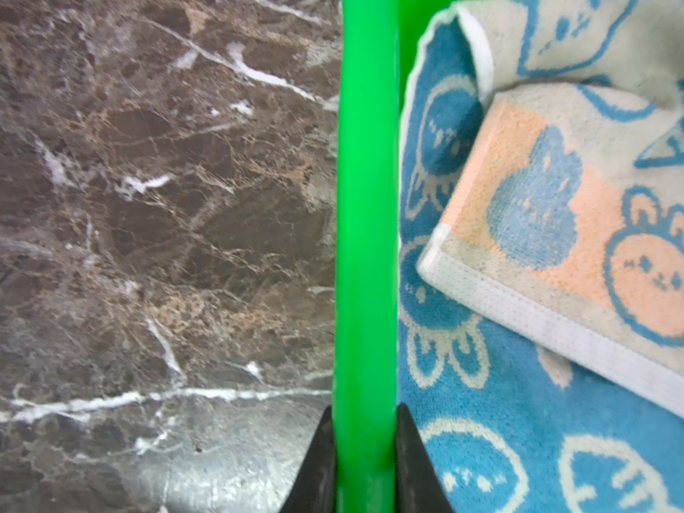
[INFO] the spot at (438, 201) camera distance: 0.141 meters
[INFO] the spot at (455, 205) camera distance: 0.127 meters
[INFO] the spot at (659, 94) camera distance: 0.127 meters
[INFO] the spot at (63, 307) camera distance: 0.174 meters
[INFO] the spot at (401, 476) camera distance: 0.067 meters
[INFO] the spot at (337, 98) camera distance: 0.179 meters
